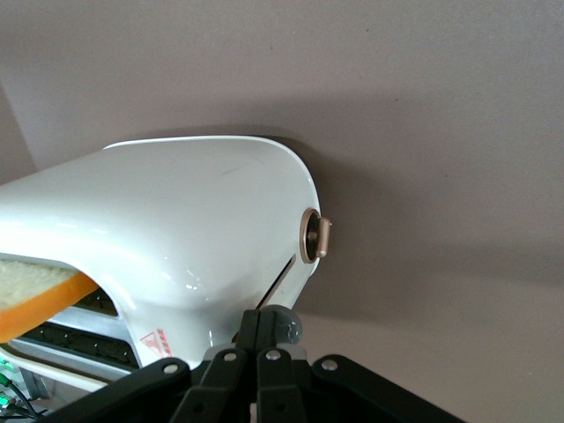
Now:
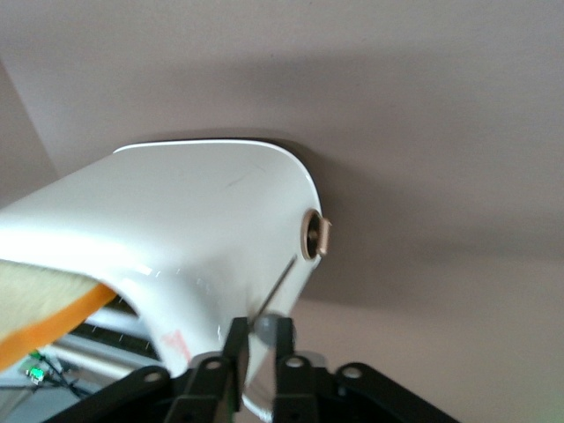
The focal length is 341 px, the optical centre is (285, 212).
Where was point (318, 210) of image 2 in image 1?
[318, 210]
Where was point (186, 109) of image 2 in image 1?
[180, 106]
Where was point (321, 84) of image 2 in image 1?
[322, 77]
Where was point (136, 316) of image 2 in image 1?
[115, 316]
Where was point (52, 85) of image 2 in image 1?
[40, 82]
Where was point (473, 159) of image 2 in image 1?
[481, 157]
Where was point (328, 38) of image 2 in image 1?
[331, 29]
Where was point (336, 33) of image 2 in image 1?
[339, 23]
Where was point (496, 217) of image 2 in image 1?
[506, 218]
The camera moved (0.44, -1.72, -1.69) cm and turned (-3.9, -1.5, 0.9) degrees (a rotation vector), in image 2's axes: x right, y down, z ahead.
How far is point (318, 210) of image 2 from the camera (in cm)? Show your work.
Match in image 1: (318, 210)
Lens distortion: small
With the camera's turn undone = (318, 210) rotated by (3.9, 1.5, -0.9) degrees = (327, 186)
Shift in y = 186 − 210 = -24 px
Pixels from centre = 186 − 212 = -26 px
Depth = (focal length × move down − pixels from centre × move ahead) / shift = (341 × (-1.72) − (-26) × (-1.69)) / (-24) = (-586.52 − 43.94) / (-24) = -630.46 / (-24) = 26.3 cm
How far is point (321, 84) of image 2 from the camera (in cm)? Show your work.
Match in image 1: (322, 77)
Lens distortion: small
With the camera's turn undone = (322, 77) rotated by (3.9, 1.5, -0.9) degrees = (330, 48)
Shift in y = 48 − 84 = -36 px
Pixels from centre = 48 − 212 = -164 px
Depth = (focal length × move down − pixels from centre × move ahead) / shift = (341 × (-1.72) − (-164) × (-1.69)) / (-36) = (-586.52 − 277.16) / (-36) = -863.68 / (-36) = 24.0 cm
